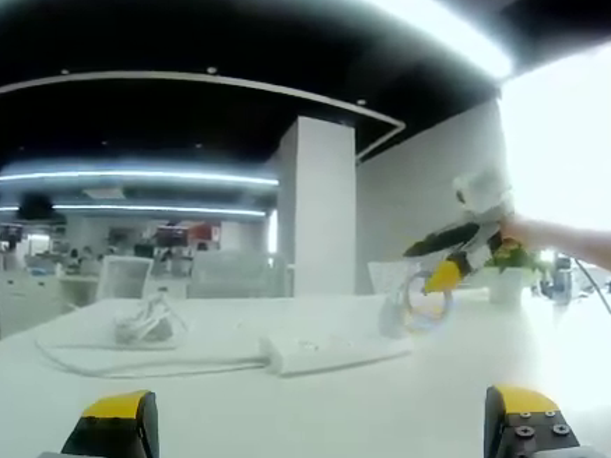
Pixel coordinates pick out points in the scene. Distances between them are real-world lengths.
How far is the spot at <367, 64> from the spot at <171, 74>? 6.0ft.
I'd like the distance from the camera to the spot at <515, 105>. 5.7ft.
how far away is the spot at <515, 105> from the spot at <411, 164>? 4.7ft.
